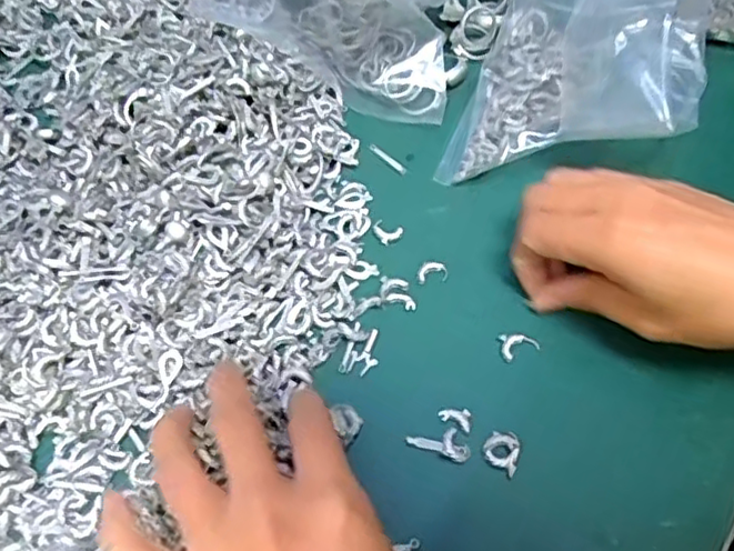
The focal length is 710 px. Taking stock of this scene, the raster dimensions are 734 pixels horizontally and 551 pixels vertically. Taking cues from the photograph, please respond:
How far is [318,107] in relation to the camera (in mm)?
374

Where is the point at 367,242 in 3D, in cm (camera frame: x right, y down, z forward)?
(0.0, -1.6, 33.9)

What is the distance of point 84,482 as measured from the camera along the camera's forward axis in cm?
28.4

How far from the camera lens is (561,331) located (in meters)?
0.316

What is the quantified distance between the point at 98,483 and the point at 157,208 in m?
0.122

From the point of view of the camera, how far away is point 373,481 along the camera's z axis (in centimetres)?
28.7

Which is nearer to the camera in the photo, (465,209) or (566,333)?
(566,333)

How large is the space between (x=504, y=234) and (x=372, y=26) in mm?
144

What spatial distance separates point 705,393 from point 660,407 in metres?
0.021

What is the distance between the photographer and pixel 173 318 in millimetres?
310

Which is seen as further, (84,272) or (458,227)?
(458,227)

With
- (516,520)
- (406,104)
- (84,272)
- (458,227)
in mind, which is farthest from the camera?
(406,104)

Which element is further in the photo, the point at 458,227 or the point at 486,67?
the point at 486,67

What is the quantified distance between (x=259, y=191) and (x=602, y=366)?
0.175 m

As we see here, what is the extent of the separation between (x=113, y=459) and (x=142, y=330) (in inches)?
2.12

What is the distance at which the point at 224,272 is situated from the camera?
0.322 meters

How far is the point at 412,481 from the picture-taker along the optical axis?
0.941 feet

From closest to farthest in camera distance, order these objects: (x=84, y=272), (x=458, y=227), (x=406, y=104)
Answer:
(x=84, y=272) < (x=458, y=227) < (x=406, y=104)

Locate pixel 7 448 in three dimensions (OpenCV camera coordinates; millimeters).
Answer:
(-145, 69, 286)

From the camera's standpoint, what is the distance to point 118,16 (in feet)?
1.339

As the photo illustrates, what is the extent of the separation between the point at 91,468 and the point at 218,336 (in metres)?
0.073

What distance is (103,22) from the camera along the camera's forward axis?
1.317ft

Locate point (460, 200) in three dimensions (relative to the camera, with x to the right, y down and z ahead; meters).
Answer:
(0.046, -0.037, 0.353)
